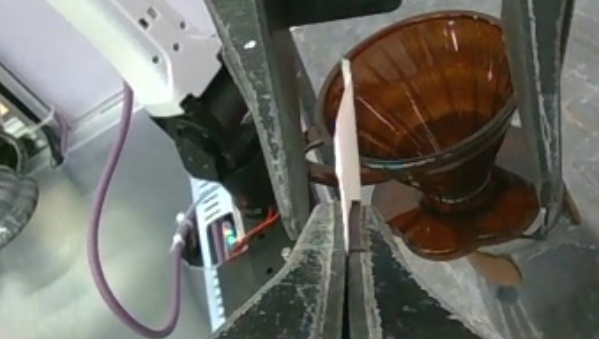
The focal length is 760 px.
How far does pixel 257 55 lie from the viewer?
7.69 inches

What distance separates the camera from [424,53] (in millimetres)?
394

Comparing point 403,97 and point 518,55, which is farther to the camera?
point 403,97

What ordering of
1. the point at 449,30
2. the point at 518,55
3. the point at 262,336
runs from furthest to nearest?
the point at 449,30, the point at 518,55, the point at 262,336

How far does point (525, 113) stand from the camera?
19.8cm

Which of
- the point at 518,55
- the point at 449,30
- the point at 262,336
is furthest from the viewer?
the point at 449,30

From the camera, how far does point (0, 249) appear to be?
865 mm

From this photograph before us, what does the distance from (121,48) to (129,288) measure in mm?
259

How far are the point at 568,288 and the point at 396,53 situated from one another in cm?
16.7

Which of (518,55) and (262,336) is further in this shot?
(518,55)

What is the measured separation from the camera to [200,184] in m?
0.748

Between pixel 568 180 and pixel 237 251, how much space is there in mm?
280

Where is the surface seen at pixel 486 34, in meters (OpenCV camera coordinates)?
(0.093, -0.067, 0.367)

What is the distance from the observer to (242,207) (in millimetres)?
665

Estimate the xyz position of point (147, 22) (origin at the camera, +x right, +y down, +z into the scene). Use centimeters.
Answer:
(-10.6, -10.5, 54.2)

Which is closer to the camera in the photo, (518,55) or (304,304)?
(304,304)

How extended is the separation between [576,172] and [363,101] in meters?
0.219

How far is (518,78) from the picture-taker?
201mm

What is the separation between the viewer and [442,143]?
0.402 meters

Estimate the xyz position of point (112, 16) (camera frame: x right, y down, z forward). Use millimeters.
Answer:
(-127, -105, 527)

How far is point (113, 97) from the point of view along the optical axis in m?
0.947

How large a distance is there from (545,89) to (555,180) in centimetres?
2.6

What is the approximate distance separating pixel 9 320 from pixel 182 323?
23.1 centimetres
